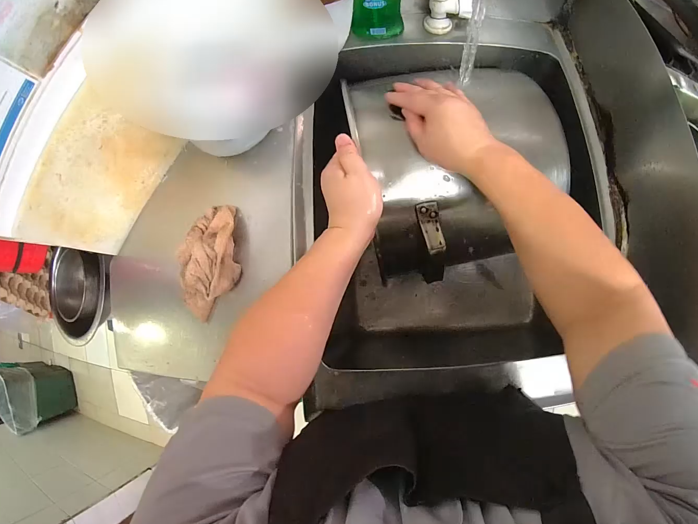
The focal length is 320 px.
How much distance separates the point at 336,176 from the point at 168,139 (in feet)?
1.05

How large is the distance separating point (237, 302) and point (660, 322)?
0.50 metres

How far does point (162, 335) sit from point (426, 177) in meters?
0.47

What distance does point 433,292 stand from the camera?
70.1 cm

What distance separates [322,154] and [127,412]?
6.173 ft

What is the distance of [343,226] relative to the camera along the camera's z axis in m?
0.34

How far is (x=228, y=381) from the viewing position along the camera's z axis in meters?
0.28

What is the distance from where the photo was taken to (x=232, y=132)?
410 millimetres

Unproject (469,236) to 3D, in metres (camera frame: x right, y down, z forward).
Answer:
(0.169, -0.036, 0.427)

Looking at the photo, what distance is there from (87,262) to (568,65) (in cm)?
104.2

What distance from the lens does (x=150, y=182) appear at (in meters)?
0.47

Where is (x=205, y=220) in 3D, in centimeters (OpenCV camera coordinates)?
(-21.4, -6.3, 44.1)

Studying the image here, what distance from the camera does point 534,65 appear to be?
41.6 cm

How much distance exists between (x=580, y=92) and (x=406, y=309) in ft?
1.89

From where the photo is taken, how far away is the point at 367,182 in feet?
1.12

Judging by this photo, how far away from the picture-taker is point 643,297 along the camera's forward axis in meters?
0.17

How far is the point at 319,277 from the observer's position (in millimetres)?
330

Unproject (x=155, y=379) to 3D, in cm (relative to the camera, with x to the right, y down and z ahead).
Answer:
(-64.5, 37.3, 86.0)
